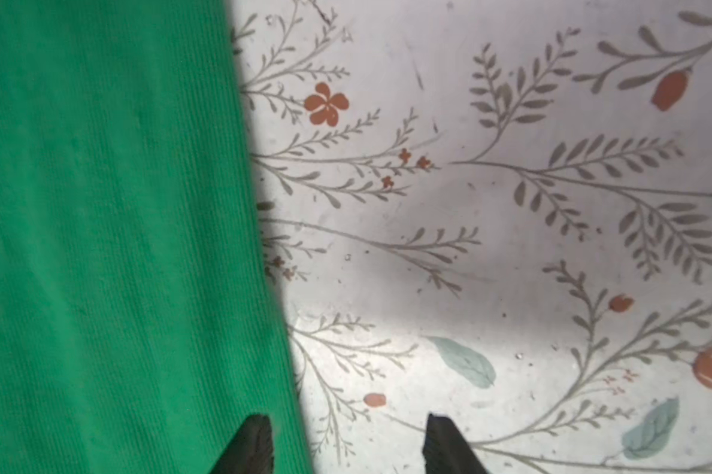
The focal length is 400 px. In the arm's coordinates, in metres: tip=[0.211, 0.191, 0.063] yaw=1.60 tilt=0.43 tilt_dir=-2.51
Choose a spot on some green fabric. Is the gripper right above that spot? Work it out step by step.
Green fabric: at (43, 9)
Spot straight below the gripper: (381, 343)
Offset right in the picture ≈ -0.120 m
Offset up in the picture ≈ 0.112 m
Picture right, in the arm's axes = (cos(yaw), sin(yaw)) = (cos(1.60), sin(1.60)) = (-0.029, 1.000)
Picture up, in the arm's axes = (-sin(yaw), cos(yaw)) = (-1.000, -0.029)
Move = offset right * picture right + offset up * picture up = -0.120 * (-0.029, 1.000) + 0.112 * (-1.000, -0.029) = (-0.109, -0.123) m
Target = tip + move = (0.211, 0.191) + (-0.109, -0.123) = (0.102, 0.068) m
Distance to move = sqrt((-0.109)^2 + (-0.123)^2) = 0.164 m
Lined up (within 0.02 m)? 0.164 >= 0.02, so no
